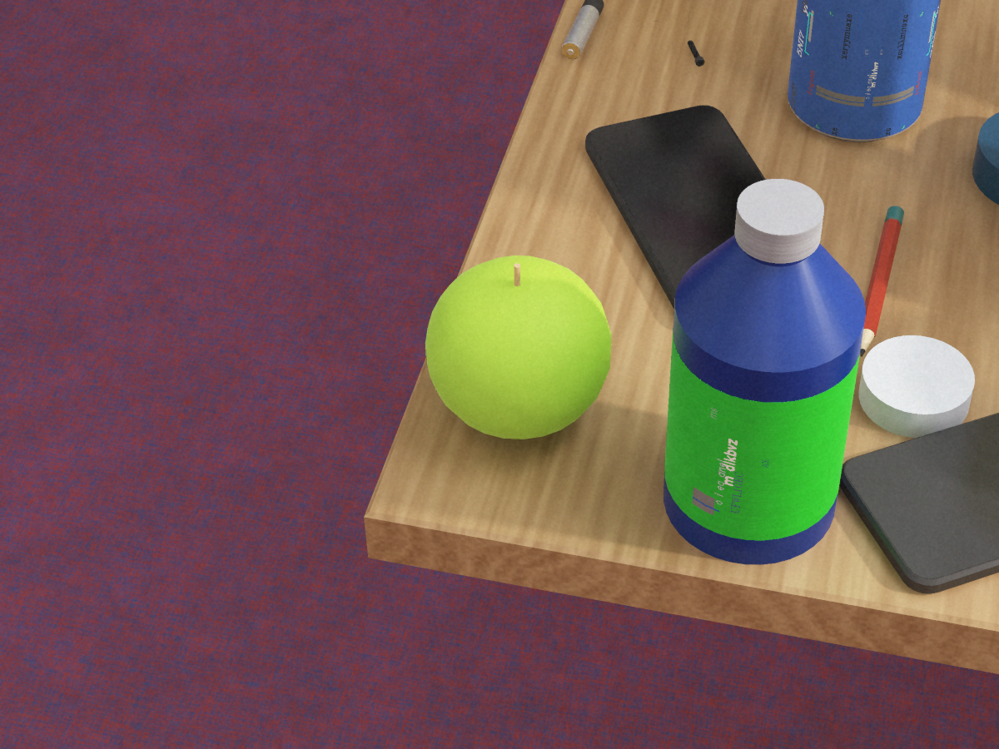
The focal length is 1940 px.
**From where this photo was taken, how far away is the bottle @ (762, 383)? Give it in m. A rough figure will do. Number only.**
0.69

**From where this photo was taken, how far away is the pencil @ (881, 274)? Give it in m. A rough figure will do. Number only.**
0.86

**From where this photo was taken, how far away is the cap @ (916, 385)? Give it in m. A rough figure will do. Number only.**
0.80

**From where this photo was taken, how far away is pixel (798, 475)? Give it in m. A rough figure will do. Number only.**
0.72

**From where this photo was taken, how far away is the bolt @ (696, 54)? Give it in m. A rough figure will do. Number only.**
0.99

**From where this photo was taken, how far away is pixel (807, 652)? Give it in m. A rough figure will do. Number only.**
1.56

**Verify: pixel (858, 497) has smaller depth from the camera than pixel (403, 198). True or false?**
true

